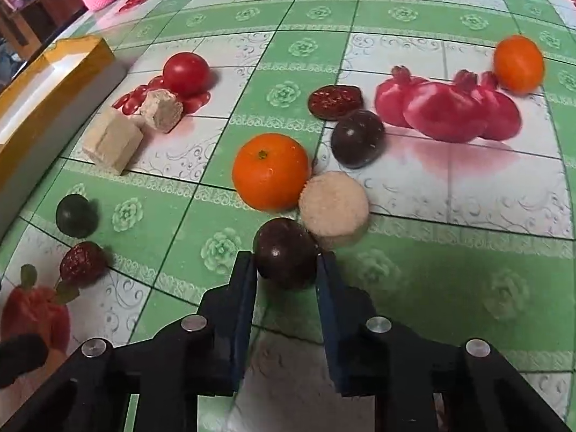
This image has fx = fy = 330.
[request] Jaw opening for the small orange at (271,169)?
[reply] Somewhere near 3.2 cm.
[request] Would a 5.7 cm slot accommodate the black wrinkly fruit at (357,140) widthwise? (Y/N)
[reply] Y
[request] Compute the norm of the vector from the black wrinkly fruit at (357,140) to the red date at (330,102).
[reply] Best guess: 3.4 cm.
[request] What's the range from the camera to the red date at (330,102)?
[reply] 16.7 cm or so.
